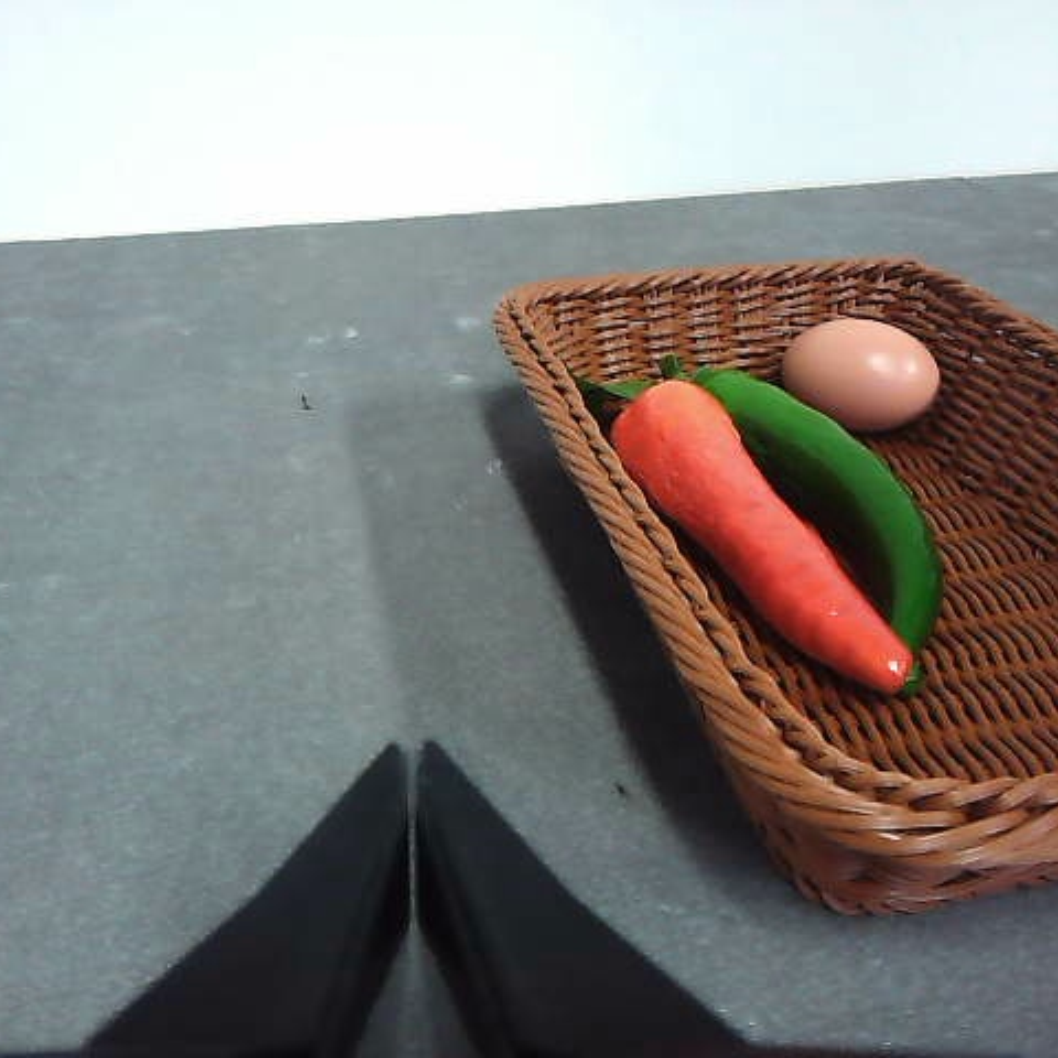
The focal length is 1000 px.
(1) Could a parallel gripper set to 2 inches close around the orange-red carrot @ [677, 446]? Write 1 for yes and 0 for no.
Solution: 1
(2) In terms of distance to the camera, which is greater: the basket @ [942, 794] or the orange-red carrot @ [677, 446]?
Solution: The orange-red carrot is the farther one.
